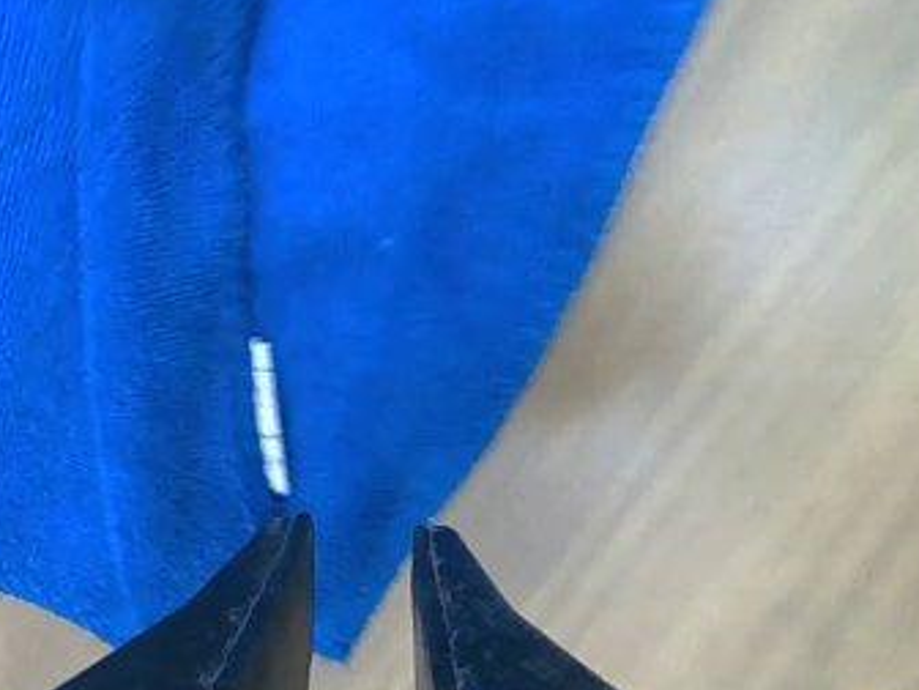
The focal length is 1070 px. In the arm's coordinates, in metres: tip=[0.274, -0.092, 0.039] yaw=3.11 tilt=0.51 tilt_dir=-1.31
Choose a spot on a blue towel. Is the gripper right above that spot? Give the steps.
Blue towel: pixel (20, 80)
Spot straight below the gripper: (391, 460)
Gap right in the image ≈ -0.052 m
Gap up in the image ≈ 0.059 m
Image right, in the arm's axes = (cos(yaw), sin(yaw)) = (cos(3.11), sin(3.11)) = (-1.000, 0.032)
Image up, in the arm's axes = (-sin(yaw), cos(yaw)) = (-0.032, -1.000)
Move = gap right × image right + gap up × image up = -0.052 × (-1.000, 0.032) + 0.059 × (-0.032, -1.000) = (0.050, -0.061) m
New position = tip + move = (0.274, -0.092) + (0.050, -0.061) = (0.324, -0.153) m
Length of the move = √(0.050² + (-0.061)²) = 0.079 m
Lined up (within 0.02 m)? 0.079 ≥ 0.02, so no
